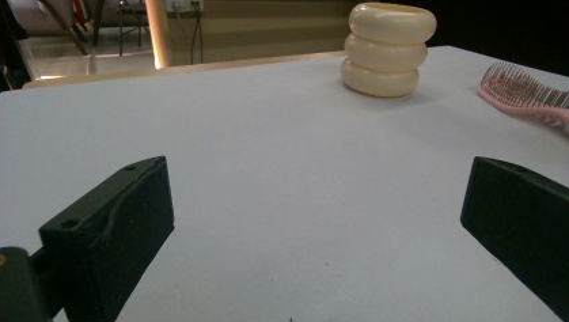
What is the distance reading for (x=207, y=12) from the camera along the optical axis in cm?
143.9

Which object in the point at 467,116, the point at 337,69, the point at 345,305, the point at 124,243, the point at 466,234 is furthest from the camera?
the point at 337,69

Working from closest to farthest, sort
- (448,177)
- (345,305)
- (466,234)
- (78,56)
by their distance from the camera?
1. (345,305)
2. (466,234)
3. (448,177)
4. (78,56)

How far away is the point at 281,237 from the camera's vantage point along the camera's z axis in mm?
176

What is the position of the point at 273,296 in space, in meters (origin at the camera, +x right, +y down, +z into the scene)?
(-0.005, 0.066, 0.143)

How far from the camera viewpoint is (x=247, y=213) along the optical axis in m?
0.19

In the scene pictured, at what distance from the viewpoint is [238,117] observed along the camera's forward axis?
30.8 centimetres

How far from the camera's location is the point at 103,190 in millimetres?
69

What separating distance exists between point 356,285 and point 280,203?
0.241ft

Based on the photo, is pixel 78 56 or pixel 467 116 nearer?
pixel 467 116

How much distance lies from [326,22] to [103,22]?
265.8 centimetres

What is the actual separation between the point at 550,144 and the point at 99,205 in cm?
38.9

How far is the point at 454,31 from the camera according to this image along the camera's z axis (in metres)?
1.19

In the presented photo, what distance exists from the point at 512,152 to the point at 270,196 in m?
0.24

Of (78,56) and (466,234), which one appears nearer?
(466,234)

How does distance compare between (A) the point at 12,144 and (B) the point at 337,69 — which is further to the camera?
(B) the point at 337,69

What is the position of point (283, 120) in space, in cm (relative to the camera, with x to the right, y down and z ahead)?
(-0.1, -4.3, 30.9)

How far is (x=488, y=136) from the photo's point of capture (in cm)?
30.4

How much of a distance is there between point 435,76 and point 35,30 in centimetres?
328.5

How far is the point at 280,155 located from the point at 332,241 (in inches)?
3.87

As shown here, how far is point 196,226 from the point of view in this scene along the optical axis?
0.586 ft

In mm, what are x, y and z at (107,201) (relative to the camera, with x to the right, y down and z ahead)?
(-39, 9, 64)

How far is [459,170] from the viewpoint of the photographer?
0.25 m
